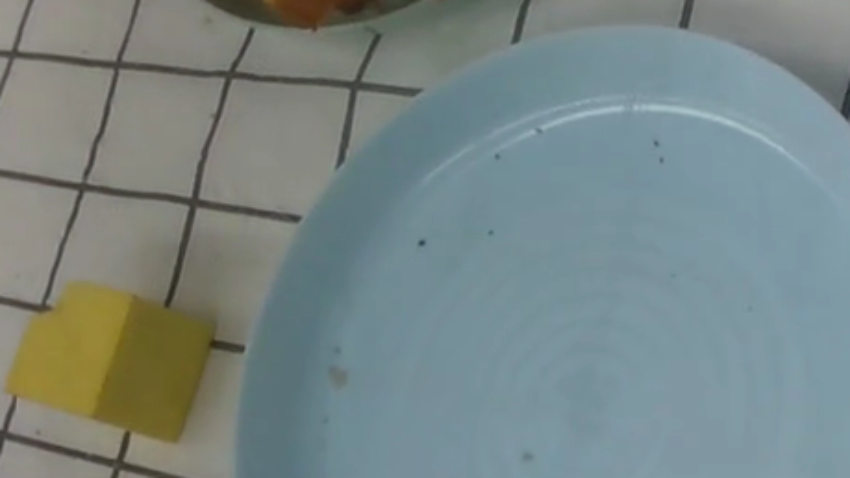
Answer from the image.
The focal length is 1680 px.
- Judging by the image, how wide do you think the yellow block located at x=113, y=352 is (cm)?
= 3.5
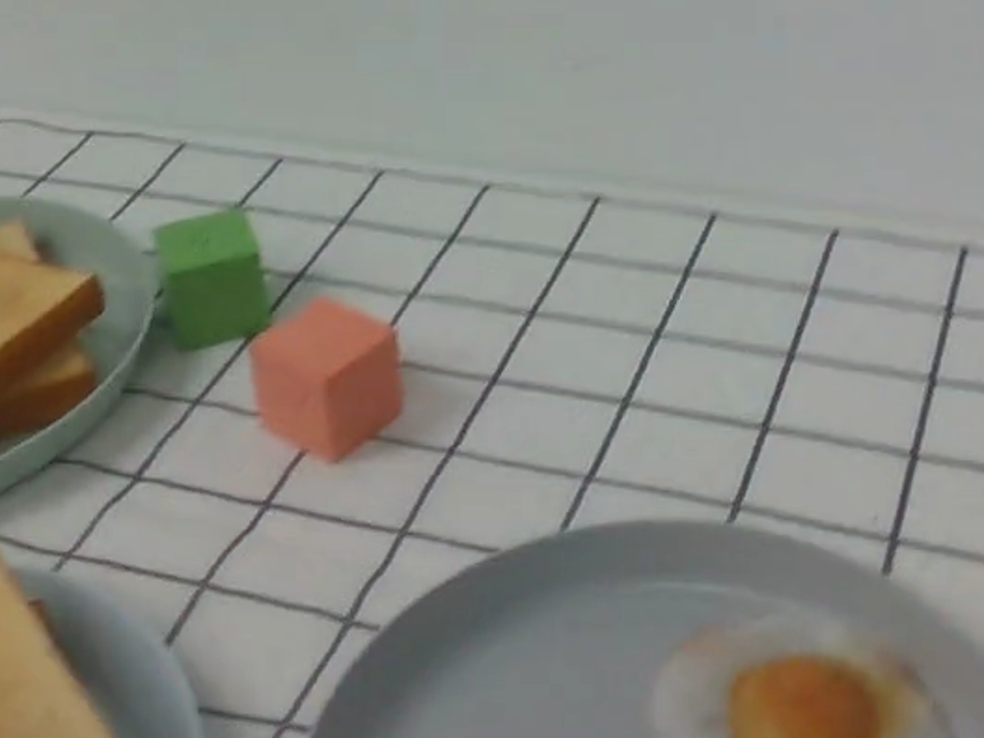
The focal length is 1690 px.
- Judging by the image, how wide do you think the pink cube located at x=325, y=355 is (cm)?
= 5.6
